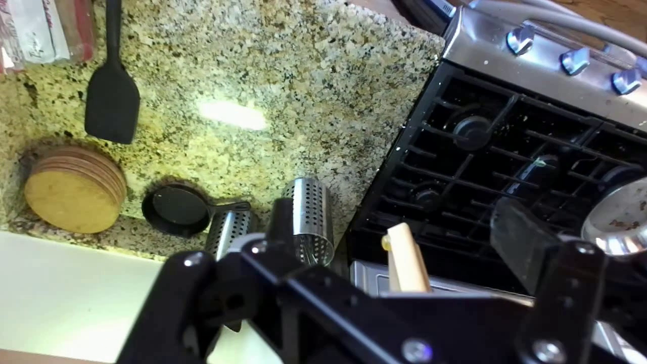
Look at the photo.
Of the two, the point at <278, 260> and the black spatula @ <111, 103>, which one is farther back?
black spatula @ <111, 103>
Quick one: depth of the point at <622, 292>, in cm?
11.2
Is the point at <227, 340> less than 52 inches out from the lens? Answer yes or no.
yes
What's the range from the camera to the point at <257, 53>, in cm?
69.0
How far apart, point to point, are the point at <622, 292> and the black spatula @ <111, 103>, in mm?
826
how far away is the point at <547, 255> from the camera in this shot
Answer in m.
0.124
